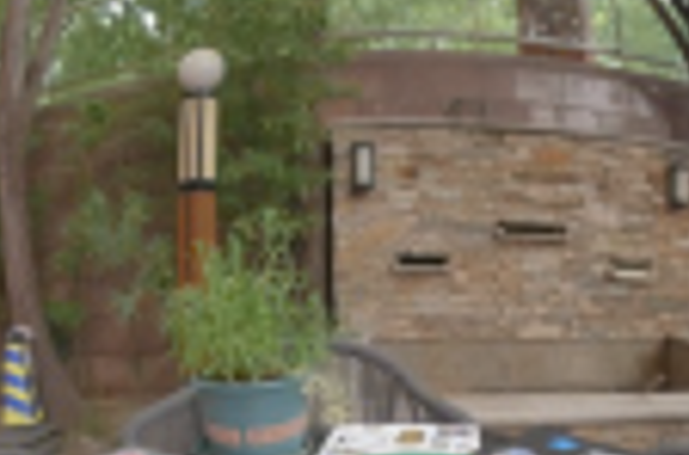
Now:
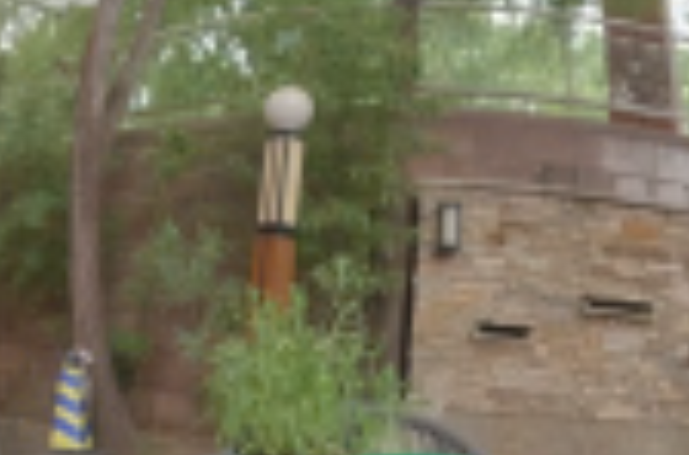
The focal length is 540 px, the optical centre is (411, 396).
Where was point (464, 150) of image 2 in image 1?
[374, 91]
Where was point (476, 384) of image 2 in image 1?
[401, 315]
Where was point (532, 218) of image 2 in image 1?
[443, 151]
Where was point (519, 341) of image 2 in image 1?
[439, 269]
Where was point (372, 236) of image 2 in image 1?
[289, 183]
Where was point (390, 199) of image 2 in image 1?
[304, 145]
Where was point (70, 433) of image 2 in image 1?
[20, 409]
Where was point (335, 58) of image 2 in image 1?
[243, 15]
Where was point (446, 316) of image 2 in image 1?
[365, 251]
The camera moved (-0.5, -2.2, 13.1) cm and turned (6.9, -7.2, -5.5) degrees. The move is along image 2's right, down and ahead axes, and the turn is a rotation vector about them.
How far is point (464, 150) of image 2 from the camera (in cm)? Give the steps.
Same point in image 1: (374, 91)
Lens distortion: too large to triangulate
Depth by eye: about 328.6 cm
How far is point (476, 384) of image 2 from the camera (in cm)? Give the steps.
Same point in image 1: (401, 315)
Lens distortion: small
Without the rotation = (401, 315) rotated by (-6.9, 7.2, 5.5) degrees = (473, 383)
Disparity in x = 473 - 476 = -3 px, too small to triangulate
Depth by eye: about 336.9 cm
